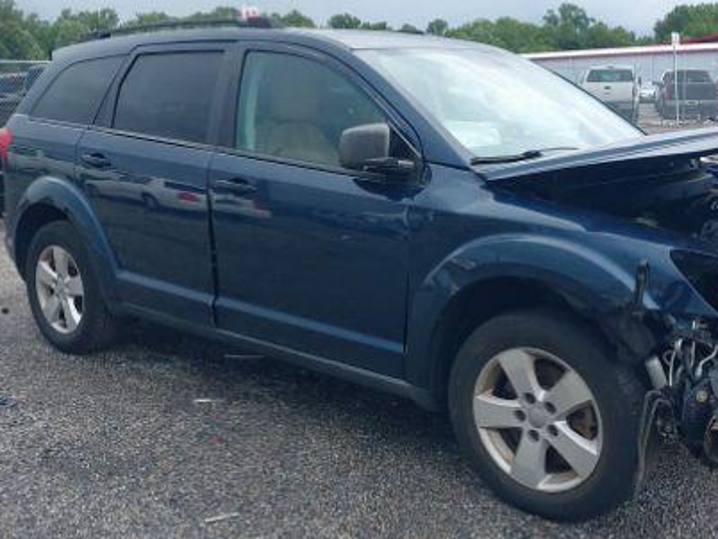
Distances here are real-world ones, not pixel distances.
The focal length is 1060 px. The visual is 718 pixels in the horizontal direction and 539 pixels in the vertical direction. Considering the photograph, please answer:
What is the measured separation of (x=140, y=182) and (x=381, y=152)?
175cm

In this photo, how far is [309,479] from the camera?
4.31 meters

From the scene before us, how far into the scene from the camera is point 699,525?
3.85 m

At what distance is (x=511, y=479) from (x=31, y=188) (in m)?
3.49

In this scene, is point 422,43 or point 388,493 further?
point 422,43

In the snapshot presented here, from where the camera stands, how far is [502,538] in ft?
12.4

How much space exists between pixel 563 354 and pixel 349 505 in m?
1.03

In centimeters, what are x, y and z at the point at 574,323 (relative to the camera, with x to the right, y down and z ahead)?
(77, 20, 379)

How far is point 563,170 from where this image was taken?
12.7ft

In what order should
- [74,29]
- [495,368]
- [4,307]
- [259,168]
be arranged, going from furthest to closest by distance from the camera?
[74,29], [4,307], [259,168], [495,368]

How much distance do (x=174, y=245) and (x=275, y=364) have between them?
0.99 meters

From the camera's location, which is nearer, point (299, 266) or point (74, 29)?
point (299, 266)

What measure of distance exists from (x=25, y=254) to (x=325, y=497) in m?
3.04

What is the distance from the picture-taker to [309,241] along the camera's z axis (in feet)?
14.9

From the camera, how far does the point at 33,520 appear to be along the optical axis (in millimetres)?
3972

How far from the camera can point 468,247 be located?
13.1ft

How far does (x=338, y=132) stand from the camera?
4573mm

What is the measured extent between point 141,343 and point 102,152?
1.26 meters

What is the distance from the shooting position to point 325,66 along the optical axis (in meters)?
4.70

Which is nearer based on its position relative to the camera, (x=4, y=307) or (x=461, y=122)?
(x=461, y=122)

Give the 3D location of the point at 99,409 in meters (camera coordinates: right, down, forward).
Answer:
(-1.27, 0.69, 5.20)

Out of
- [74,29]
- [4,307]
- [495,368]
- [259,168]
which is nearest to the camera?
[495,368]

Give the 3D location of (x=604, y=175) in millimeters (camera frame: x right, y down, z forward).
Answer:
(912, -348, 3912)
